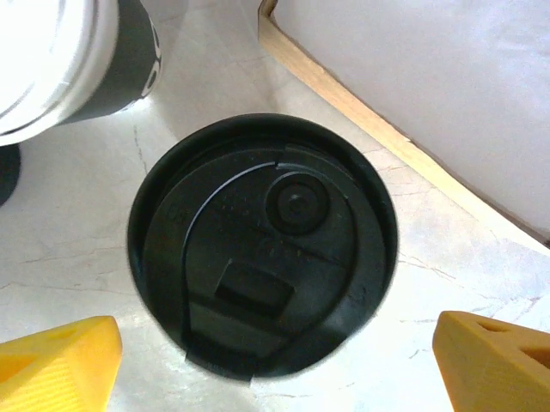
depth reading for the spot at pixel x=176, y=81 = 0.199 metres
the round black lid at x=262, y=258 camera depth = 0.097 metres
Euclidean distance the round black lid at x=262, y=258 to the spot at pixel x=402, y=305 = 0.183 metres
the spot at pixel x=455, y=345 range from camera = 0.084 metres
